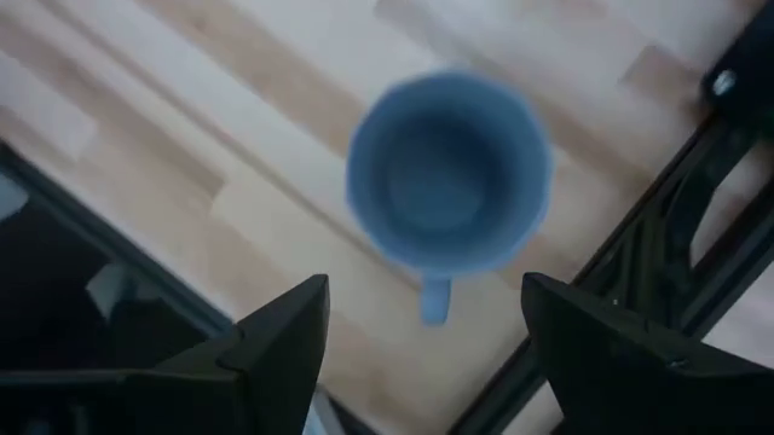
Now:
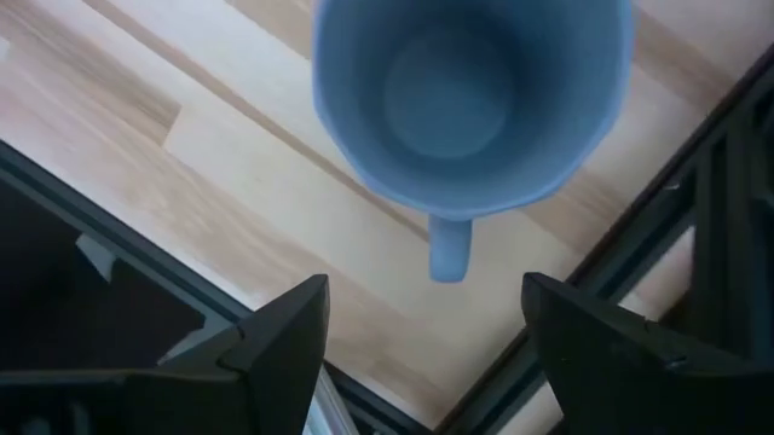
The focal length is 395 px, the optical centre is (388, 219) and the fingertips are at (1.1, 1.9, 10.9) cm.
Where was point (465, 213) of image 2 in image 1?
[449, 274]
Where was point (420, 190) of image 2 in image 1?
[417, 254]
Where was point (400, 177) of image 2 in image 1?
[401, 245]
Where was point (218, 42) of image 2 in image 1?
[262, 133]
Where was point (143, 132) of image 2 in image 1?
[193, 199]
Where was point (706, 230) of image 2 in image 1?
[624, 300]
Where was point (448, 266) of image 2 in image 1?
[433, 309]
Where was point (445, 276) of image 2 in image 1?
[432, 317]
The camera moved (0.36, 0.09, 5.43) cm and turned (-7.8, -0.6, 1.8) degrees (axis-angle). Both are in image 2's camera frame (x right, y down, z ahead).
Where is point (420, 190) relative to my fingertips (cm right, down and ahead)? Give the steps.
Match in image 1: (417, 254)
Lens distortion: small, but the point shifts too little to triangulate reliably
Depth by eye ≈ 12.4 cm
Right of the camera = (x - centre x) · depth / focal length = (420 - 388) · 12.4 / 395 = 1.0 cm
Down from the camera = (y - centre y) · depth / focal length = (190 - 219) · 12.4 / 395 = -0.9 cm
Offset = (right, down, depth) - fingertips = (1.0, -0.9, 12.4) - (1.1, 1.9, 10.9) = (-0.1, -2.8, 1.5) cm
Between the fingers? no
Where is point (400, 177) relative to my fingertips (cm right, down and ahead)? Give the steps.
Match in image 1: (401, 245)
Lens distortion: small
Corrected for the turn = (401, 245) rotated by (7.8, 0.6, -1.8) degrees = (405, 191)
Parallax in y = 191 - 177 = 14 px
Pixels from centre = 191 - 219 = -28 px
Depth = (focal length · move down - pixels from centre · move ahead) / parallax = (395 · 0.09 - (-28) · 5.43) / 14 = (35.55 - (-152.04)) / 14 = 187.59 / 14 = 13.4 cm
Right of the camera = (x - centre x) · depth / focal length = (400 - 388) · 13.4 / 395 = 0.4 cm
Down from the camera = (y - centre y) · depth / focal length = (177 - 219) · 13.4 / 395 = -1.4 cm
Offset = (right, down, depth) - fingertips = (0.4, -1.4, 13.4) - (1.1, 1.9, 10.9) = (-0.7, -3.3, 2.5) cm
Between the fingers? no
